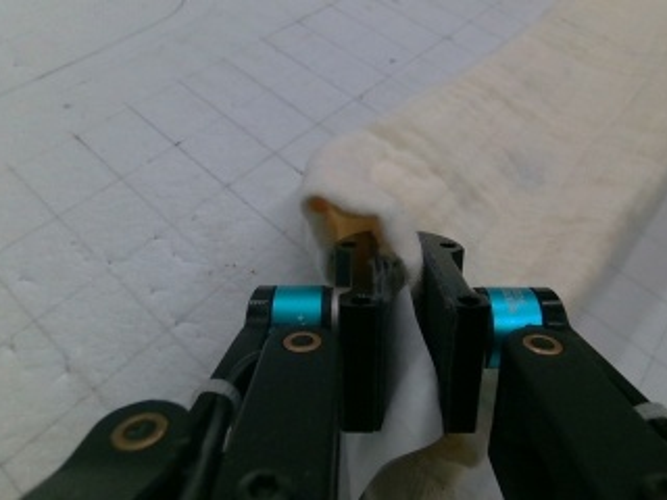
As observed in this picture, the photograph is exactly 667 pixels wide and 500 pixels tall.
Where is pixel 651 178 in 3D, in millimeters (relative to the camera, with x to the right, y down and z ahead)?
(105, -24, 145)

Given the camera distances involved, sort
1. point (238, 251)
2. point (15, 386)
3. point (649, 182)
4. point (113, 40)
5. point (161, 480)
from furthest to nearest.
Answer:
1. point (113, 40)
2. point (649, 182)
3. point (238, 251)
4. point (15, 386)
5. point (161, 480)

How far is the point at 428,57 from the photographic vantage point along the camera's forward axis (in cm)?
18.0

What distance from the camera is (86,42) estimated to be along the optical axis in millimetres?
168

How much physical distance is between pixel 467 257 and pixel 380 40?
11.5 cm

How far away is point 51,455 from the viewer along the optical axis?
0.309ft

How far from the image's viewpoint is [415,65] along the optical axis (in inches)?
6.92

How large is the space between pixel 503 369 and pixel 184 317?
2.99 inches

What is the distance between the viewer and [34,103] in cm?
14.9

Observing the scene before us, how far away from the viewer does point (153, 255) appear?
0.121m

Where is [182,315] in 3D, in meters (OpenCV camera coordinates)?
(-0.037, 0.016, 0.113)

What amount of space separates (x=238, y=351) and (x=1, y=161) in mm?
108

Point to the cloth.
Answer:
[532, 157]

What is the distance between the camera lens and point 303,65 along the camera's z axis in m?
0.170

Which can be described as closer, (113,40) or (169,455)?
(169,455)

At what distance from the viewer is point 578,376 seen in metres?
0.062

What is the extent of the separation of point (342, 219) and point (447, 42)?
12.5 cm
